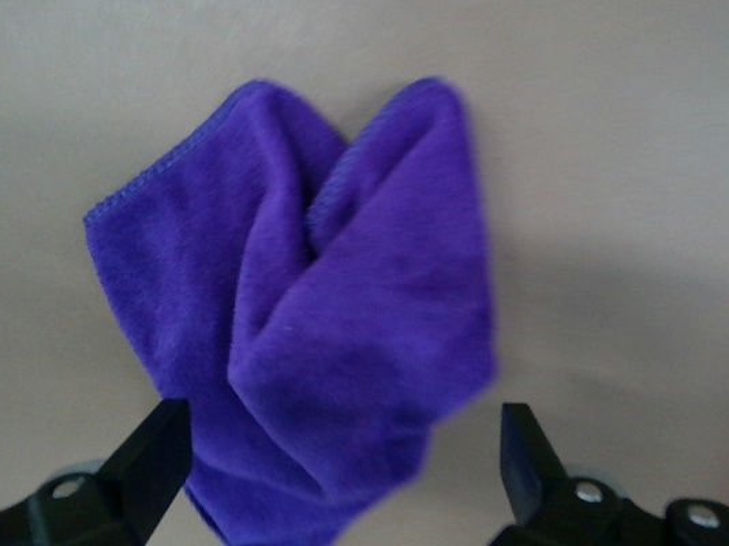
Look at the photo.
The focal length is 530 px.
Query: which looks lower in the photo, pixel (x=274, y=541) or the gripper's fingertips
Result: Pixel (x=274, y=541)
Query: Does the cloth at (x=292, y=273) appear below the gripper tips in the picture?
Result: No
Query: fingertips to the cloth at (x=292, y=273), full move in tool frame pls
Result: 0.8 inches to the left / 1.5 inches up / 0.9 inches forward
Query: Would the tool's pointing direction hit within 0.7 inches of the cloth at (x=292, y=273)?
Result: No
